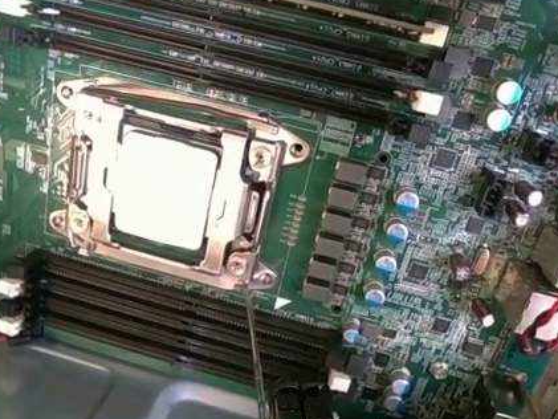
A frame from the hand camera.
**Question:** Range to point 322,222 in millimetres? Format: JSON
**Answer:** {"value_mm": 206}

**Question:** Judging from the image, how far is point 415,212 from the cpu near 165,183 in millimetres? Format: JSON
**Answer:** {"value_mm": 98}

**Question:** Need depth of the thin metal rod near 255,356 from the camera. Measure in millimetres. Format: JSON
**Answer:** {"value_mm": 223}

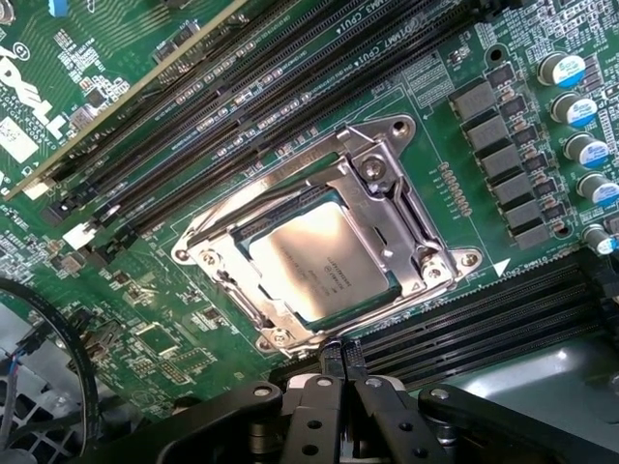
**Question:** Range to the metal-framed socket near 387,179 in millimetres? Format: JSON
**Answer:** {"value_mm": 123}

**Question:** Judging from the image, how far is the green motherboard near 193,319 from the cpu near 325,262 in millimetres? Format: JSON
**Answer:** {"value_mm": 71}

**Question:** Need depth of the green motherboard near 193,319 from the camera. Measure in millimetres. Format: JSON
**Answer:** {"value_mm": 169}

